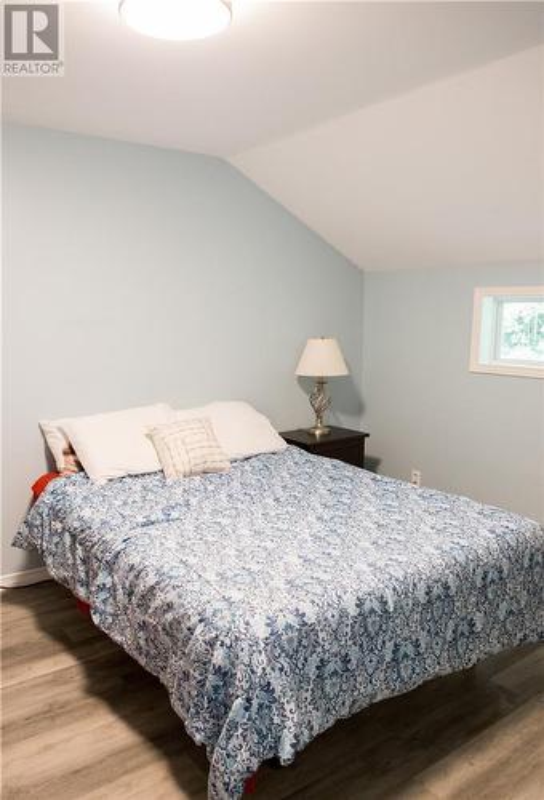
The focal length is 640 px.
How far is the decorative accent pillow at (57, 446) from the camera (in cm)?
316.2
